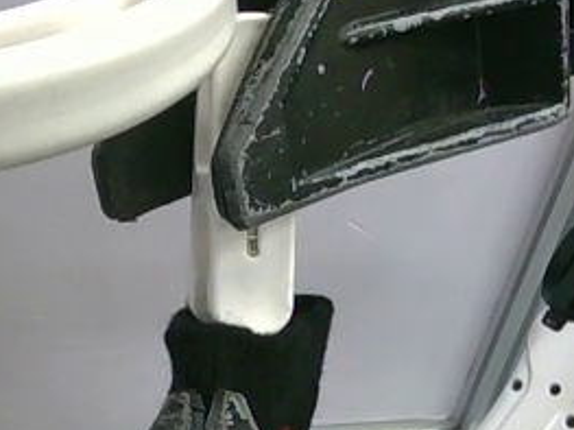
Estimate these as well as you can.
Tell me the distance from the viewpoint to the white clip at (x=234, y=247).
5.6 inches.
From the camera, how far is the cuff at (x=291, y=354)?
6.1 inches.
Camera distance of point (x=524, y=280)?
31.2 inches.
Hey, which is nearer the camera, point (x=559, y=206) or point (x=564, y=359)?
Point (x=564, y=359).
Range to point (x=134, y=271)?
26.0 inches.
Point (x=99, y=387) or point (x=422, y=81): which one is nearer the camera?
Point (x=422, y=81).
